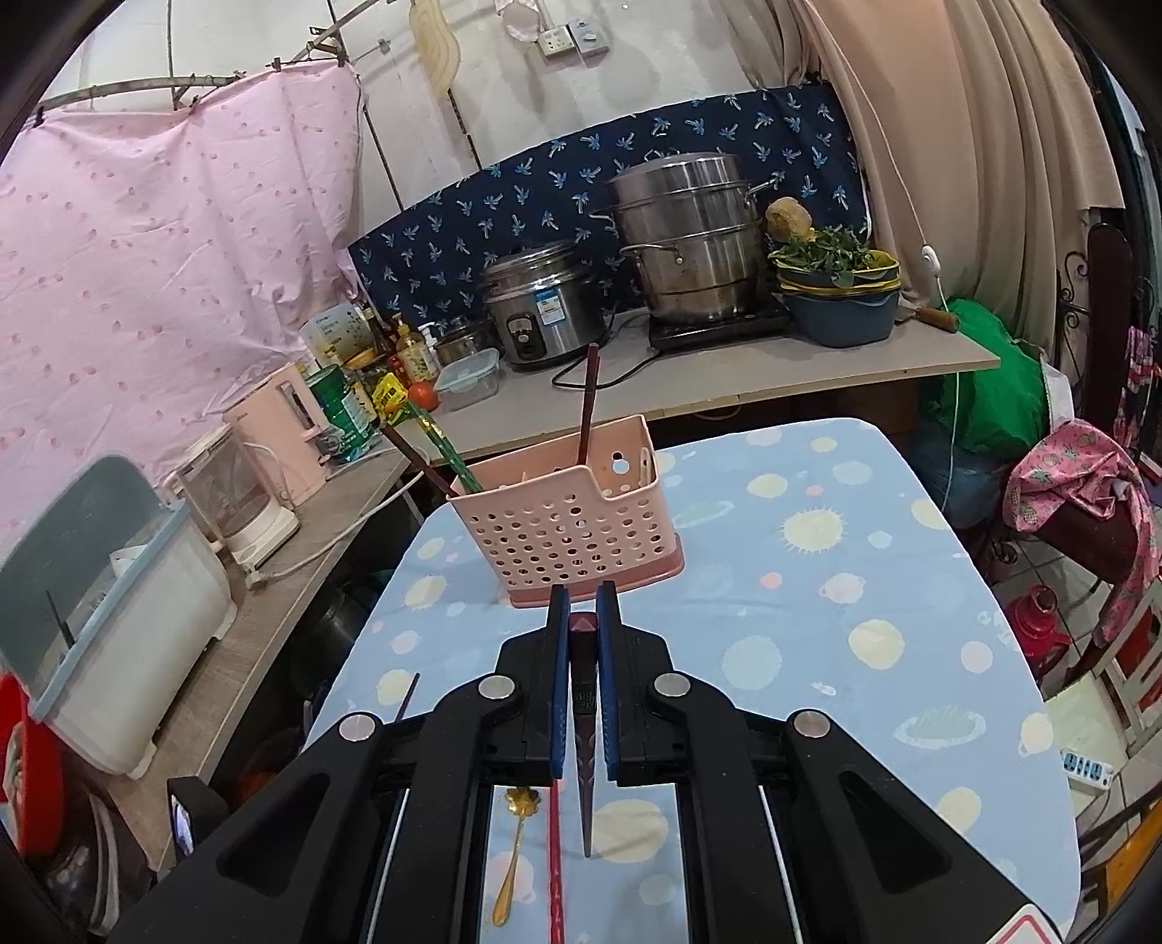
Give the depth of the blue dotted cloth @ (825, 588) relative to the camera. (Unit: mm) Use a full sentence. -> The blue dotted cloth @ (825, 588) sits 344 mm from the camera.
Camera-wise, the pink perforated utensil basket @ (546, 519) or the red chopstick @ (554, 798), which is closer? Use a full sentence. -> When the pink perforated utensil basket @ (546, 519) and the red chopstick @ (554, 798) are compared by distance to the camera, the closer is the red chopstick.
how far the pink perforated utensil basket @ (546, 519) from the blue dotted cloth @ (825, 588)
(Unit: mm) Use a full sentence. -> Measured in 3D, the distance from the pink perforated utensil basket @ (546, 519) to the blue dotted cloth @ (825, 588) is 253 mm.
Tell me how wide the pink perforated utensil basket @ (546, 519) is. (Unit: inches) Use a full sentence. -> Measured across, the pink perforated utensil basket @ (546, 519) comes to 7.0 in.
